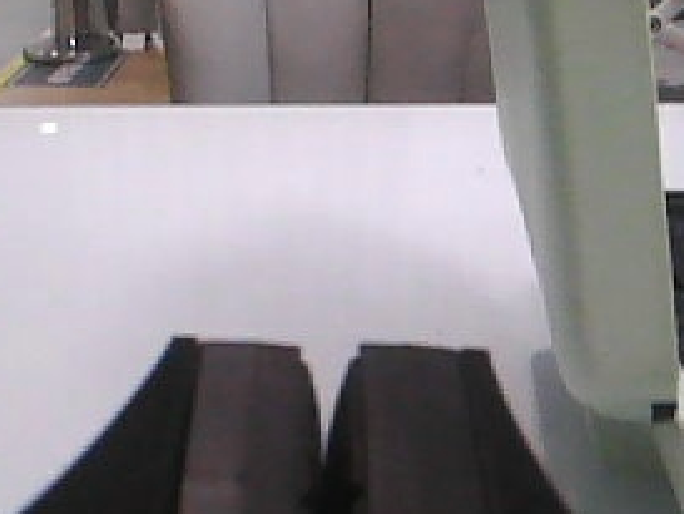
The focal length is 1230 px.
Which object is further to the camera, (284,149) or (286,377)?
(284,149)

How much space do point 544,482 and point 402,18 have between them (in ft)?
4.616

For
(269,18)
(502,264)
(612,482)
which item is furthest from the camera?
(269,18)

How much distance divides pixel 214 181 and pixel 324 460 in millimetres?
682

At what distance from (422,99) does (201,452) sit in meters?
1.403

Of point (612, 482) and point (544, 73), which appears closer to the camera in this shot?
point (544, 73)

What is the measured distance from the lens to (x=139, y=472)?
95 millimetres

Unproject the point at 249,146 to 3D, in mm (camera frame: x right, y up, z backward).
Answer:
(-64, 76, -846)

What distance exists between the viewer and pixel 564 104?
0.319 m

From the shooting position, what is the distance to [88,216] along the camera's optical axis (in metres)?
0.728

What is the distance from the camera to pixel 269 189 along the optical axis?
0.771 m

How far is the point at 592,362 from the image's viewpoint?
0.349m

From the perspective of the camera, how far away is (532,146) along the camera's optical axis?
0.350 m

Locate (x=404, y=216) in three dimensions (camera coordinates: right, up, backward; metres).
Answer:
(0.037, 0.024, -0.726)

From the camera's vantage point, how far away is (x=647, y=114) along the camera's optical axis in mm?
318

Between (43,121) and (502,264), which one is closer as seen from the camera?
(502,264)

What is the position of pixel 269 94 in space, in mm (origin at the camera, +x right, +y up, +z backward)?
(-88, 197, -1477)

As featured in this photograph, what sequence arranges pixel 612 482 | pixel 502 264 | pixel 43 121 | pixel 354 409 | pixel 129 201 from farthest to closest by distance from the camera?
pixel 43 121 → pixel 129 201 → pixel 502 264 → pixel 612 482 → pixel 354 409

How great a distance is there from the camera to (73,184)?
77.6 cm

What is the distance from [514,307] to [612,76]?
31.0cm

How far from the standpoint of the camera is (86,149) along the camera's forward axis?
84.2cm

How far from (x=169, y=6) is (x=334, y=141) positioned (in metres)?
0.594

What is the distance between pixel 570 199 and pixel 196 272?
1.160 feet
